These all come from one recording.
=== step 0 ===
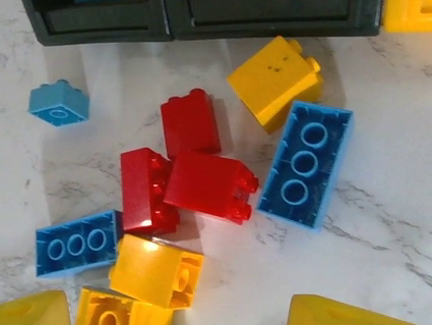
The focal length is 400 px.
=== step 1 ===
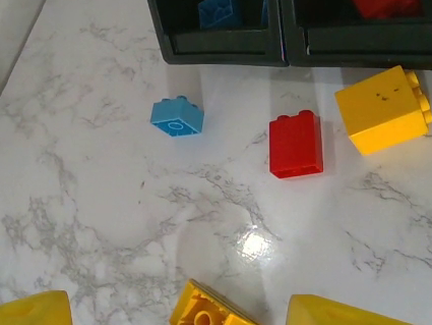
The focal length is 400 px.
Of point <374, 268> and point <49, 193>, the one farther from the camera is point <49, 193>.
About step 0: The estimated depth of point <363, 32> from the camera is 21.5 cm.
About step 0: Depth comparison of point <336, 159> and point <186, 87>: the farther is point <186, 87>.
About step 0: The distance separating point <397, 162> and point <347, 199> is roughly 3.2 cm.
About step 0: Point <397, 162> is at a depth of 21.8 cm.
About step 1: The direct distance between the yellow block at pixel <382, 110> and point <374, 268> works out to 8.9 cm.
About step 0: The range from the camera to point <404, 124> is 22.2 cm.
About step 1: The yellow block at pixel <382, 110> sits 23.1 cm from the camera.
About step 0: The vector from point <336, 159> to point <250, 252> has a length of 7.1 cm.
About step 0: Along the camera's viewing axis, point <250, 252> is 23.1 cm out.
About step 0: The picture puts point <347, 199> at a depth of 22.2 cm.
